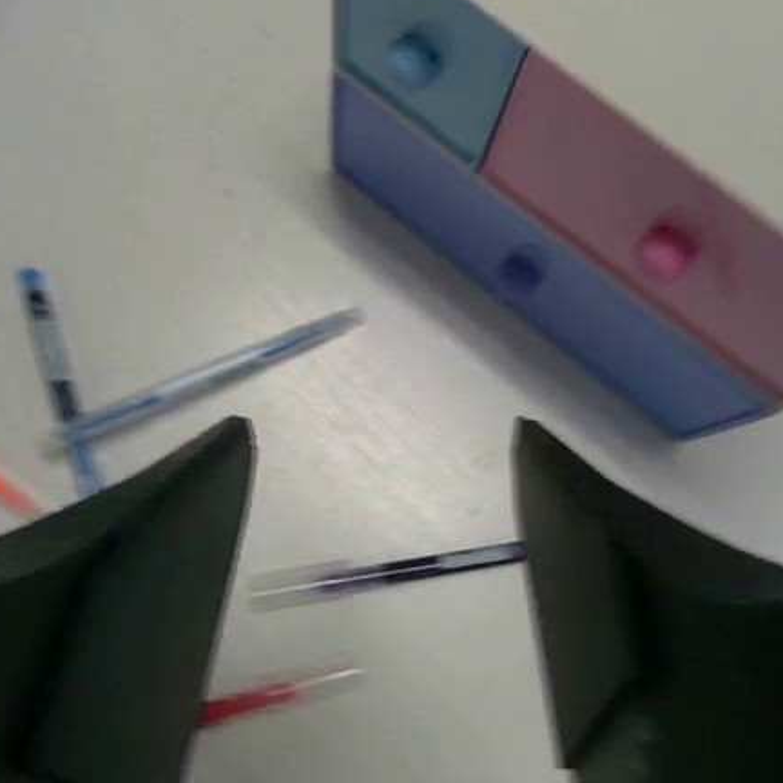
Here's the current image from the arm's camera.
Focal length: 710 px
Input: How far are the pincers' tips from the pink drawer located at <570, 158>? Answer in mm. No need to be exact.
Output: 138 millimeters
